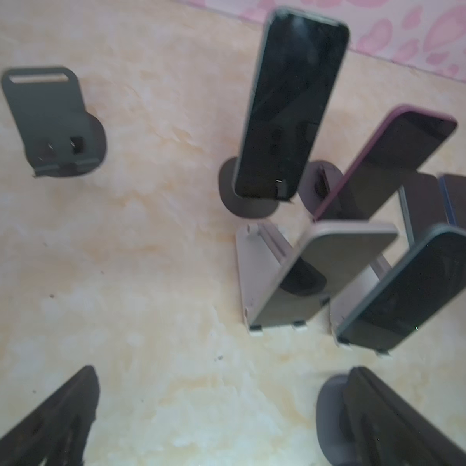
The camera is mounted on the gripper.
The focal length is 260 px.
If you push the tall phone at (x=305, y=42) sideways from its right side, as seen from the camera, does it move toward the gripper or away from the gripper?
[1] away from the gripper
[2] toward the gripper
2

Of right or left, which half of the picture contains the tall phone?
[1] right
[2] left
1

